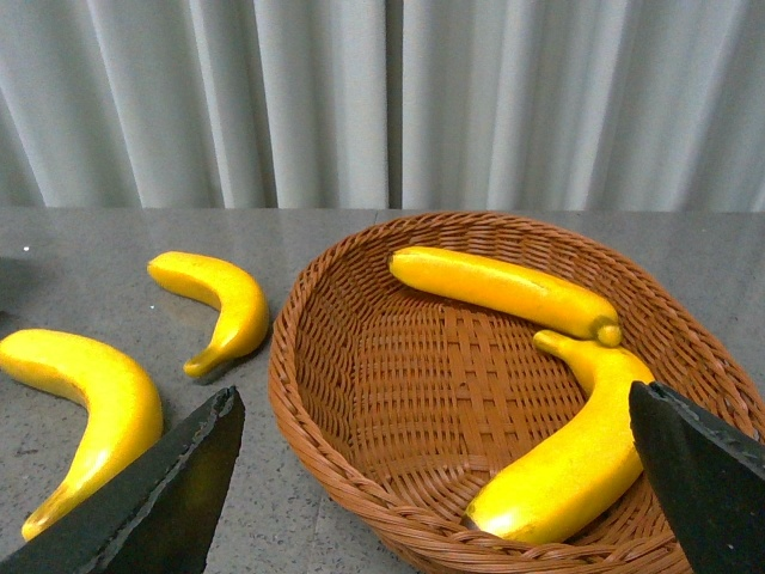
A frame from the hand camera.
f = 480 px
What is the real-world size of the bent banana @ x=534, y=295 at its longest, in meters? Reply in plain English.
In the real world, the longest dimension of the bent banana @ x=534, y=295 is about 0.179 m.
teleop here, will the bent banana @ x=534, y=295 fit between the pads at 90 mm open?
Yes
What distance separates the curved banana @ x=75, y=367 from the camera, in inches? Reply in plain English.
The curved banana @ x=75, y=367 is at a depth of 12.1 in.
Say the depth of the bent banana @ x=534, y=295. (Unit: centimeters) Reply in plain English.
The bent banana @ x=534, y=295 appears at a camera distance of 35.8 cm.
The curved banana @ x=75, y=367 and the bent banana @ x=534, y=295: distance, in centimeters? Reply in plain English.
The distance of the curved banana @ x=75, y=367 from the bent banana @ x=534, y=295 is about 32.2 cm.
